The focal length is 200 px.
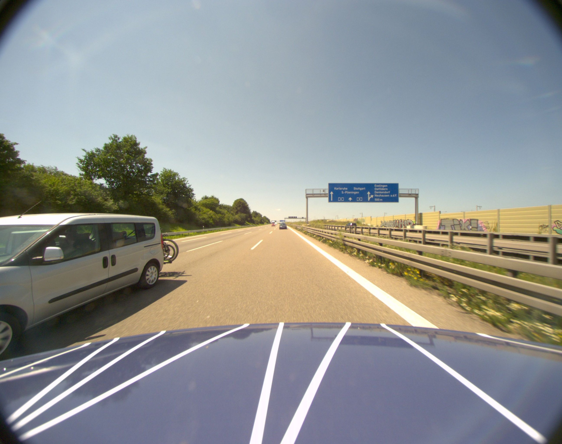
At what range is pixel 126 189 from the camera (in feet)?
84.0

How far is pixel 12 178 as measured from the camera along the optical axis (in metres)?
16.1

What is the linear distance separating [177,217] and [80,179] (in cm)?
1418

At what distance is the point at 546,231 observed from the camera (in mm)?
21004

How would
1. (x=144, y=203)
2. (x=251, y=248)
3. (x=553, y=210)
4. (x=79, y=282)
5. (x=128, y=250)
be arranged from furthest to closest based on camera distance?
(x=144, y=203)
(x=553, y=210)
(x=251, y=248)
(x=128, y=250)
(x=79, y=282)

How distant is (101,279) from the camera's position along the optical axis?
3547 mm

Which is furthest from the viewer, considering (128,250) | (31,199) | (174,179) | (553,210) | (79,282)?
(174,179)

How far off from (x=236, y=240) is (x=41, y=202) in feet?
53.1

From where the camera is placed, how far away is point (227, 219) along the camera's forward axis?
62.1m

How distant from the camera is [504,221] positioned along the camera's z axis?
25.1 m

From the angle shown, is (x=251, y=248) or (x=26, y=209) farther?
(x=26, y=209)

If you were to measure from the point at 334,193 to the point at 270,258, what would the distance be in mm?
33553

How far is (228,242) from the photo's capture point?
17130 mm

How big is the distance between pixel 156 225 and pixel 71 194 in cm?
2142

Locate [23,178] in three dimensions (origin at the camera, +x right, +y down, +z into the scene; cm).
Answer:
(-2169, -382, 1653)

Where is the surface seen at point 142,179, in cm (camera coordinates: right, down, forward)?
(-1988, -632, 2821)

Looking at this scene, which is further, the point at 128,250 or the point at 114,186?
the point at 114,186

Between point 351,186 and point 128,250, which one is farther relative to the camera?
point 351,186

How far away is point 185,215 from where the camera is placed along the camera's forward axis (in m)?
40.5

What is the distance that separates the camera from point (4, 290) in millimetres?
2372

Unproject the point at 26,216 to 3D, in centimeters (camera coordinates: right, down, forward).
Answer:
(-1974, -57, 1524)

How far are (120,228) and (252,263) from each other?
4.76 meters

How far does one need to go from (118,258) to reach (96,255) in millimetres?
364
